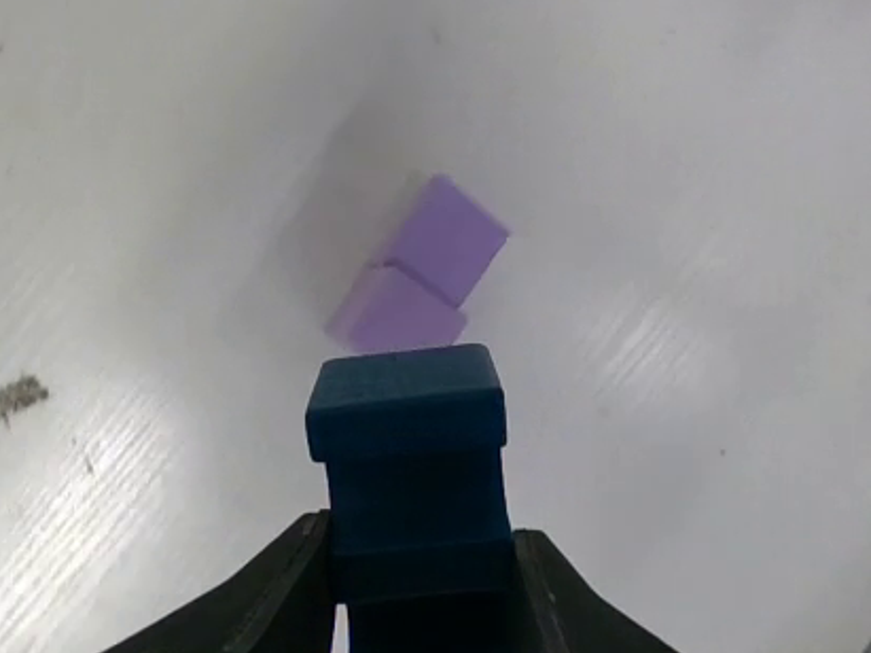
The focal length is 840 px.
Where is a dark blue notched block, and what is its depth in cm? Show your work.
Position in the image: (429, 399)
Edges: (307, 412), (504, 394)
Size in pixels = √((504 - 307)² + (412 - 394)²) = 198 px
Real size ≈ 3.0 cm
Depth = focal length × real size / size in pixels = 840 × 3.0 / 198 = 12.7 cm
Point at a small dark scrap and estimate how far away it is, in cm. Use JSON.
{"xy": [1, 403], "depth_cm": 28.9}
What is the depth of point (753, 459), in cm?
37.8
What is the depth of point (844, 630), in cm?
41.0
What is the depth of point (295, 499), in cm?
32.4
